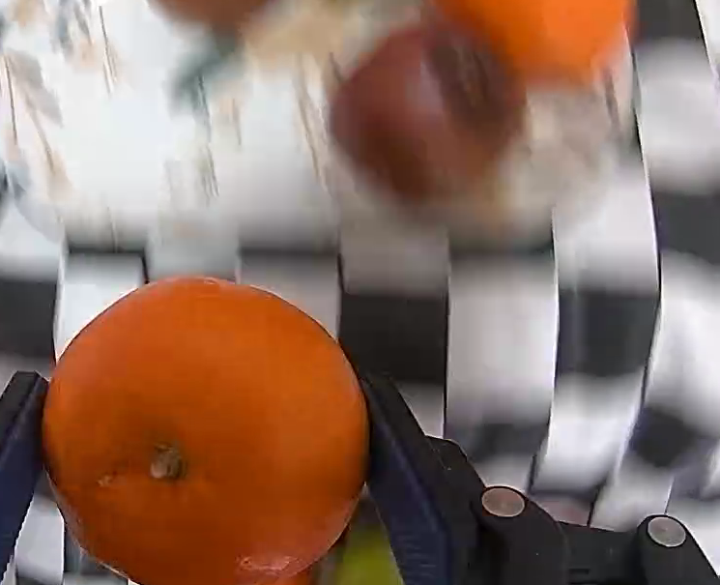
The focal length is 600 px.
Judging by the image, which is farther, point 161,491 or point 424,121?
point 424,121

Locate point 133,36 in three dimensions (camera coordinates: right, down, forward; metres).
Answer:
(-0.099, -0.116, 0.238)

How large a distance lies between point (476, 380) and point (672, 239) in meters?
0.086

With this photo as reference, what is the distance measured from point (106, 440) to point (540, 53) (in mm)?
165

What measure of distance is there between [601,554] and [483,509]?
21 mm

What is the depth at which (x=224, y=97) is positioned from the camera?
0.770 feet

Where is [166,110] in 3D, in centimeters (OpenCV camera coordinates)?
(-8.1, -7.7, 23.6)

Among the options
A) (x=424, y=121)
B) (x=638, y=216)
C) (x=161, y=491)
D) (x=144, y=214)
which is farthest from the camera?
(x=144, y=214)

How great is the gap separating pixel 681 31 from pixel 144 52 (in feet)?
0.763

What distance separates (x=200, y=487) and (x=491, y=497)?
44 mm

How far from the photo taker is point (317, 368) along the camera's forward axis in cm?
10.0

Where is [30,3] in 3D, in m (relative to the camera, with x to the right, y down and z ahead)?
(-0.152, -0.139, 0.229)

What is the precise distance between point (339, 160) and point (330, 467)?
15.2cm

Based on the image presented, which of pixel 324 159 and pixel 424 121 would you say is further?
pixel 324 159

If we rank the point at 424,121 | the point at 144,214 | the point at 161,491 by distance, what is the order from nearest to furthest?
the point at 161,491 < the point at 424,121 < the point at 144,214

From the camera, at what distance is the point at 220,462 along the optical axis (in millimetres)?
87

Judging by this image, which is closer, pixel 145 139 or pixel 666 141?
pixel 666 141

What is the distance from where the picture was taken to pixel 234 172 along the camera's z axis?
23.0 cm

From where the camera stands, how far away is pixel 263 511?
8.9 cm

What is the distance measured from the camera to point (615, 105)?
0.204 m

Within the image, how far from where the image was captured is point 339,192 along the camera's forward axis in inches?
8.69

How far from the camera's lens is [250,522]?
8.9 cm

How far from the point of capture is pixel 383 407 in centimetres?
10.8
